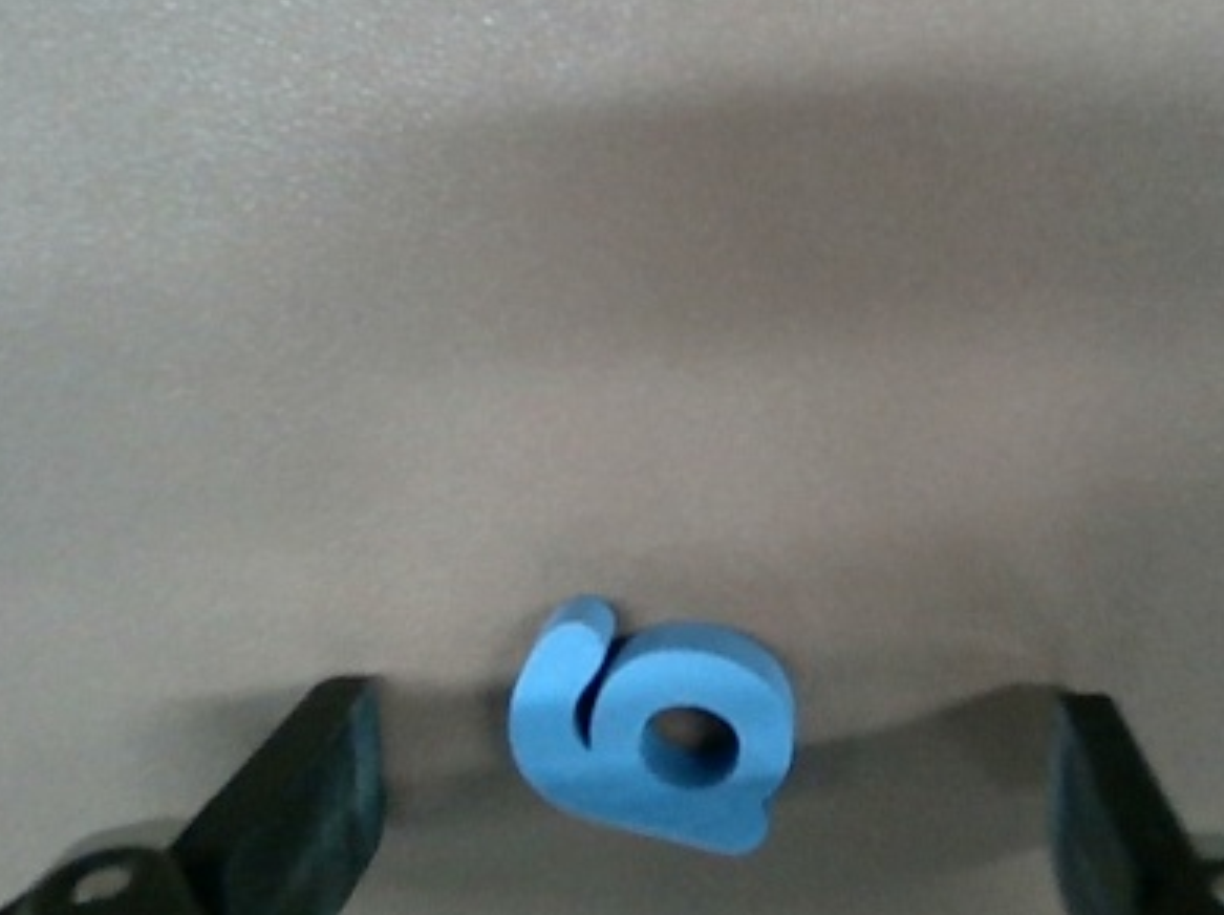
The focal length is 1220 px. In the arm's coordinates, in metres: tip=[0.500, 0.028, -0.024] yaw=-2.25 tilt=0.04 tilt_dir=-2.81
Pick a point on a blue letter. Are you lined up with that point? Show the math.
Blue letter: pixel (656, 724)
Going straight down, the gripper lands at: (716, 757)
Error right in the image ≈ -0.006 m
Error up in the image ≈ 0.013 m
Image right, in the arm's axes = (cos(yaw), sin(yaw)) = (cos(-2.25), sin(-2.25)) = (-0.628, -0.778)
Image up, in the arm's axes = (-sin(yaw), cos(yaw)) = (0.778, -0.628)
Move = error right · image right + error up · image up = -0.006 · (-0.628, -0.778) + 0.013 · (0.778, -0.628) = (0.014, -0.003) m
Goal = tip + move = (0.500, 0.028) + (0.014, -0.003) = (0.514, 0.025) m
Length of the move = √(0.014² + (-0.003)²) = 0.014 m
Lined up (within 0.02 m)? 0.014 < 0.02, so yes
